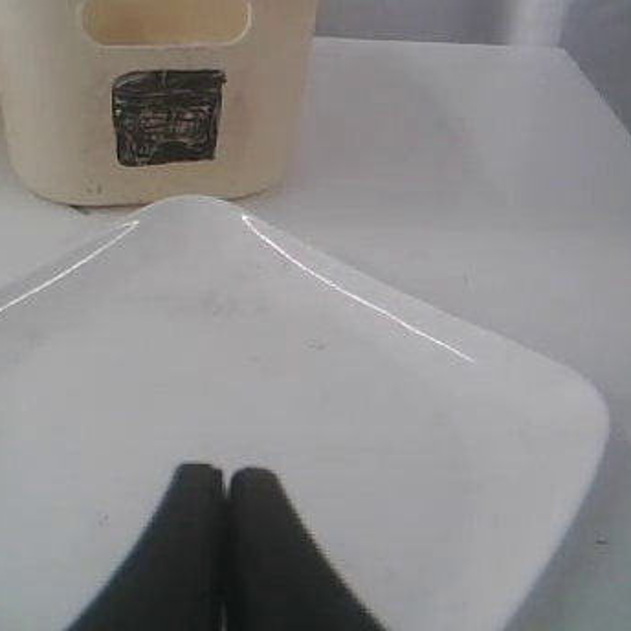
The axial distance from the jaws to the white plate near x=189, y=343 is 0.27 m.
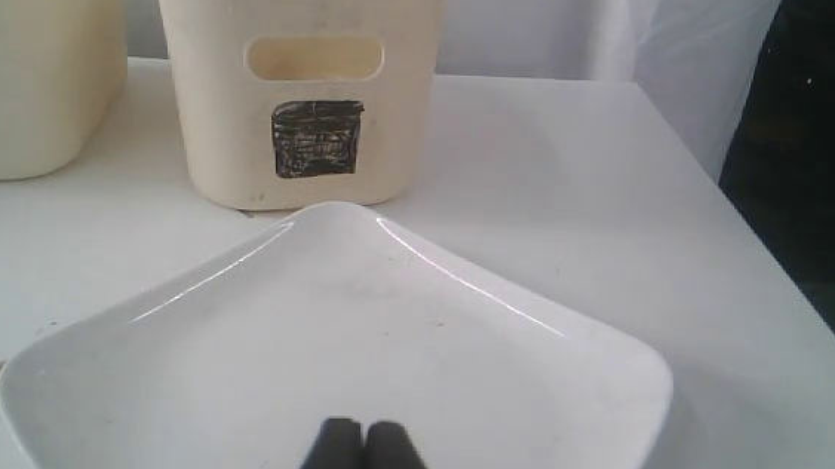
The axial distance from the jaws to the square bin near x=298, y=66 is 0.43 m.
